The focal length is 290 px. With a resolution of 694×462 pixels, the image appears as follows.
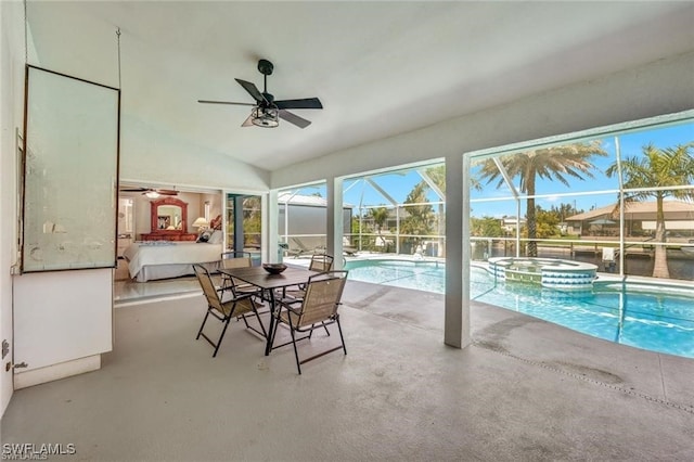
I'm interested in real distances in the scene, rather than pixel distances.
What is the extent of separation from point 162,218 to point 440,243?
28.4ft

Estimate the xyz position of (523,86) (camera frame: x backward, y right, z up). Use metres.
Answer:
(-2.55, 1.53, 1.25)

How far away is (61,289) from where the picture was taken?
2424 millimetres

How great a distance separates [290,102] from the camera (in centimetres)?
266

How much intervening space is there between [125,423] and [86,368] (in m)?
1.07

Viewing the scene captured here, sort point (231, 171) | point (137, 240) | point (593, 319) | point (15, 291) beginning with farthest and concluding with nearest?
point (137, 240)
point (231, 171)
point (593, 319)
point (15, 291)

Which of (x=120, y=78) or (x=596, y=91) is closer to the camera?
(x=596, y=91)

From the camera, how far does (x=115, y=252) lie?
2660 mm

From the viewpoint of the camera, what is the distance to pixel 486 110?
116 inches

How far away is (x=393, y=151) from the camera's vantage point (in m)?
3.91

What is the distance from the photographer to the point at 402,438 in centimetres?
178

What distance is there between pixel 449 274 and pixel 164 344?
10.4 ft

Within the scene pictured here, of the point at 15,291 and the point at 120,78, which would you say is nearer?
the point at 15,291

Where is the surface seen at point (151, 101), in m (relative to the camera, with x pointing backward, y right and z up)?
(-4.41, -2.93, 1.94)

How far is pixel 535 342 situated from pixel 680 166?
566 cm

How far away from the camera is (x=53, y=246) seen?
236 cm

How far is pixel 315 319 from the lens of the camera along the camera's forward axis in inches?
106

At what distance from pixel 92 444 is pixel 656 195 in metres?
9.35

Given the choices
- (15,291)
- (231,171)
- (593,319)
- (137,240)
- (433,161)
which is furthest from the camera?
(137,240)

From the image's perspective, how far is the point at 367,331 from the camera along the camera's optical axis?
11.8 ft

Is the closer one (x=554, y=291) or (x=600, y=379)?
(x=600, y=379)

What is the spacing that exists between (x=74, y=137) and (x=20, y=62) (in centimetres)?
64

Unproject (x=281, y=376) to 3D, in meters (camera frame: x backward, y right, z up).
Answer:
(-2.49, -0.55, -1.23)
